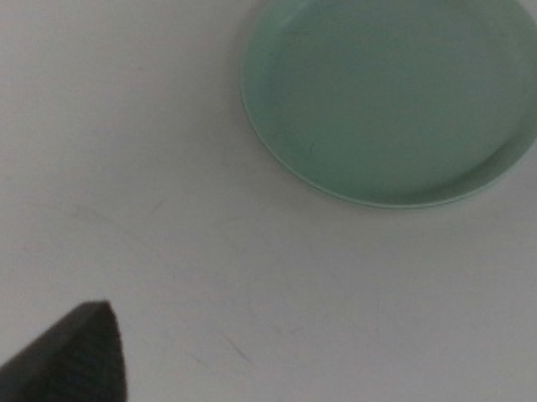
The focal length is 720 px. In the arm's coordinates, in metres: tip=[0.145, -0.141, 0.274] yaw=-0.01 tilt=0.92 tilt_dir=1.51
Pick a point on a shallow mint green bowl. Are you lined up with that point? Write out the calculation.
Shallow mint green bowl: at (395, 82)
Going straight down, the gripper lands: below the picture
Gap right in the picture ≈ 0.057 m
Gap up in the picture ≈ 0.246 m
Picture right, in the arm's axes = (cos(yaw), sin(yaw)) = (cos(-0.01), sin(-0.01)) = (1.000, -0.010)
Picture up, in the arm's axes = (-sin(yaw), cos(yaw)) = (0.010, 1.000)
Move = gap right × picture right + gap up × picture up = 0.057 × (1.000, -0.010) + 0.246 × (0.010, 1.000) = (0.059, 0.245) m
New position = tip + move = (0.145, -0.141) + (0.059, 0.245) = (0.204, 0.104) m
Distance to move = √(0.059² + 0.245²) = 0.252 m
Lined up (within 0.02 m)? 0.252 ≥ 0.02, so no
